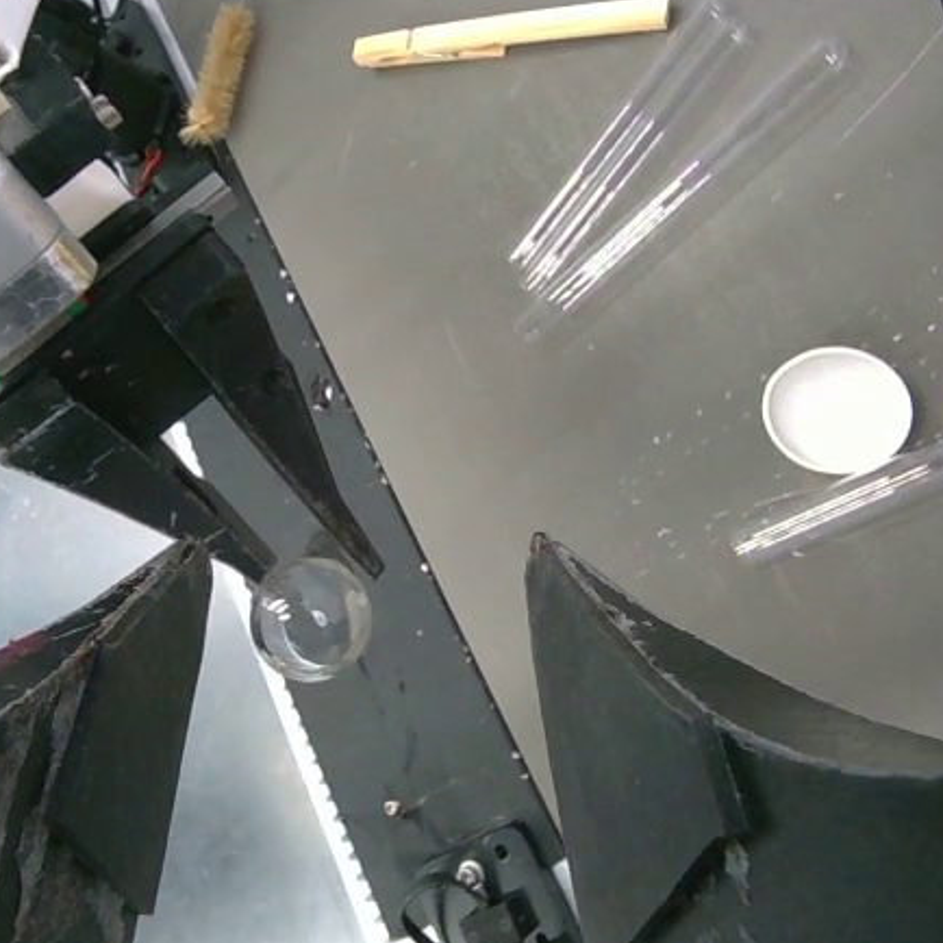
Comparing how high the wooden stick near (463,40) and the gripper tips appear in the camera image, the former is higher.
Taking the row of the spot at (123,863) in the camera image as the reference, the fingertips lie above it.
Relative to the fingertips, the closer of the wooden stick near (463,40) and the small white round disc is the small white round disc.
